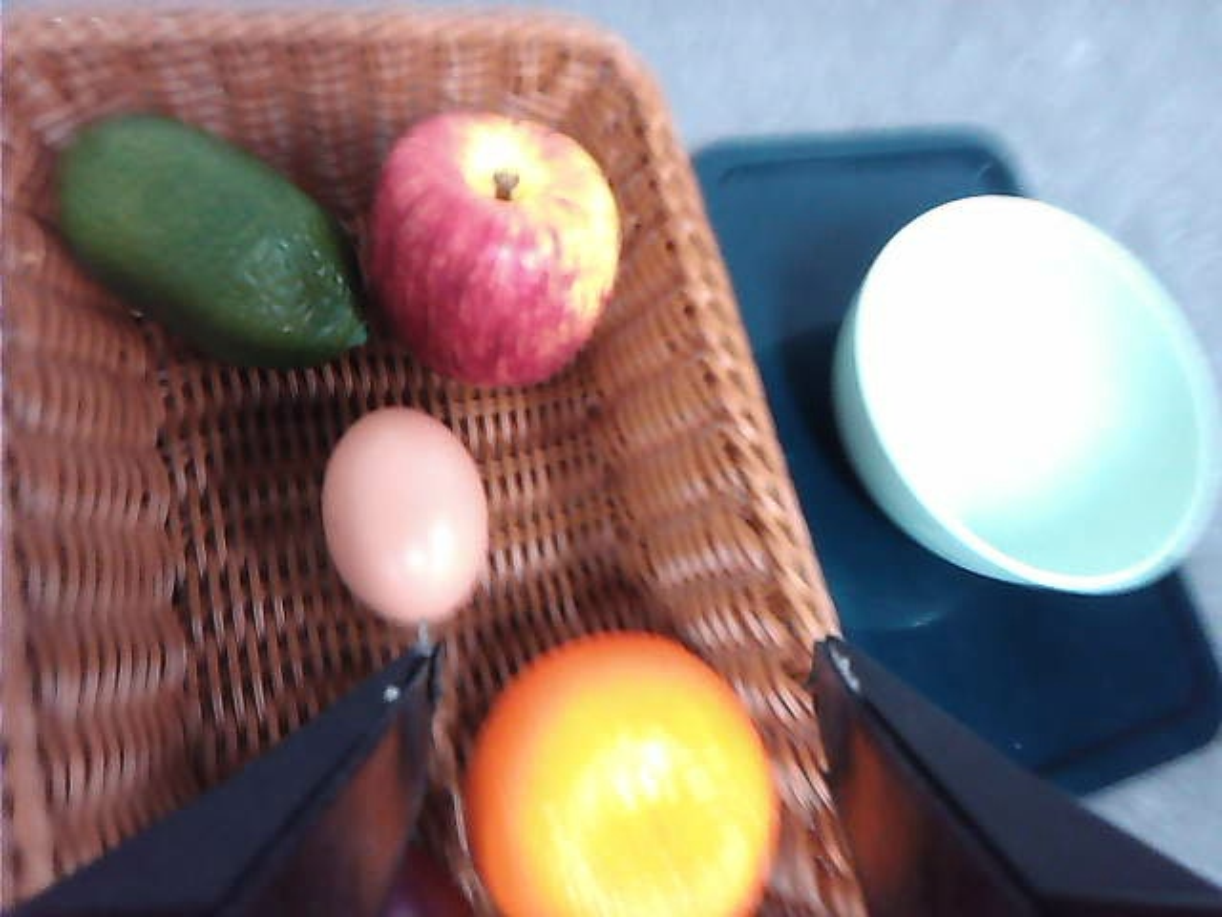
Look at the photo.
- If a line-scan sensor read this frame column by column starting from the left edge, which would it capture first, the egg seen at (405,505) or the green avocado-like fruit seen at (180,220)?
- The green avocado-like fruit
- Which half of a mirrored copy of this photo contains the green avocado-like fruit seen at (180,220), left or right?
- Right
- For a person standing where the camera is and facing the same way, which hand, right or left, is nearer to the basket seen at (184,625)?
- Left
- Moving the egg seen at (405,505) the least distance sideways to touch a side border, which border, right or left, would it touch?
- Left
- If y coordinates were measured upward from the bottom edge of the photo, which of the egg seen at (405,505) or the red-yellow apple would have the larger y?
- The red-yellow apple
